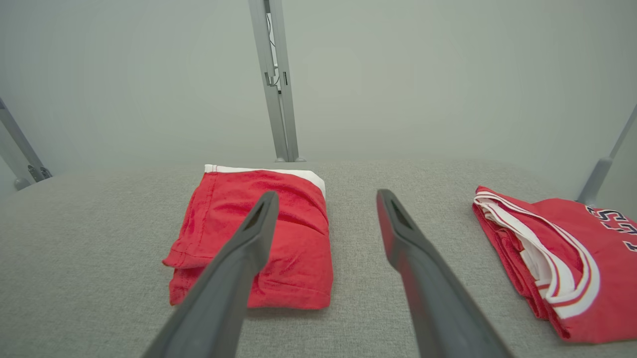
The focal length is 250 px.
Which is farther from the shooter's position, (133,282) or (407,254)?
(133,282)

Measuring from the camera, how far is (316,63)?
0.662 metres

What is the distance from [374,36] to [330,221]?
0.527 meters

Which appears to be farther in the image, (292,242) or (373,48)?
(373,48)

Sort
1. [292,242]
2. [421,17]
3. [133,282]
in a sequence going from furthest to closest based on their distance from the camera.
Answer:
[421,17], [133,282], [292,242]

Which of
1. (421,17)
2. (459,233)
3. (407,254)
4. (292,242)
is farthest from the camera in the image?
(421,17)

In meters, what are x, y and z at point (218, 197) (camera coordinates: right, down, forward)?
(-0.117, 0.023, 0.290)

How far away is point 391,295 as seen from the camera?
22.8 cm

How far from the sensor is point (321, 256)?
23.0 centimetres

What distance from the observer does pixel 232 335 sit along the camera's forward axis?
0.062 m

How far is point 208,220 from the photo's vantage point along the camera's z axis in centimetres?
26.4

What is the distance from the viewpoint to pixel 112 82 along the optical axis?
0.747 meters

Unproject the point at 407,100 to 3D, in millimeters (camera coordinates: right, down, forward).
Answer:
(251, -215, 686)

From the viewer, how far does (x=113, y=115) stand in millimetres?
805

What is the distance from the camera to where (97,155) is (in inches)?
35.27

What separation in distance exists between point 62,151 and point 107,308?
1.051m

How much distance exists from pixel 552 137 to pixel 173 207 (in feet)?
3.185

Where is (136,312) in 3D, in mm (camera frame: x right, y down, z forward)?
(-172, 129, 226)

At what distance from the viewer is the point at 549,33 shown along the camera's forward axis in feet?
1.868

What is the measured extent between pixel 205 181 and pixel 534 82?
822 millimetres

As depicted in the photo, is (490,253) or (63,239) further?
(63,239)

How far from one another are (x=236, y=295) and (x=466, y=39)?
760 mm

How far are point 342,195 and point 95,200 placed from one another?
1.363ft
